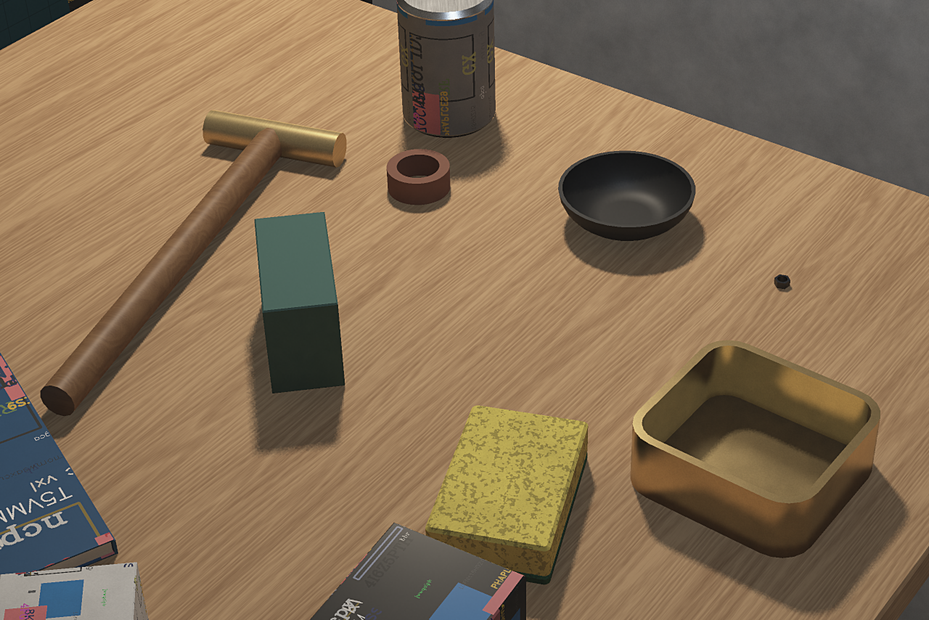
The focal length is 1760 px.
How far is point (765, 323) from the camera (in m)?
1.182
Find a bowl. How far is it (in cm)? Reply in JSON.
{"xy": [626, 194], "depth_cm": 130.0}
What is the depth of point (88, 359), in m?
1.132
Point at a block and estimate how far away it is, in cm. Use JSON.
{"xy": [299, 303], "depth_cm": 110.1}
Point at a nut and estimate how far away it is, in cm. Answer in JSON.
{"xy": [782, 282], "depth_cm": 121.0}
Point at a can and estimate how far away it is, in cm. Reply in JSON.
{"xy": [447, 65], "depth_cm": 133.2}
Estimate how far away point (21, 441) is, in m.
1.089
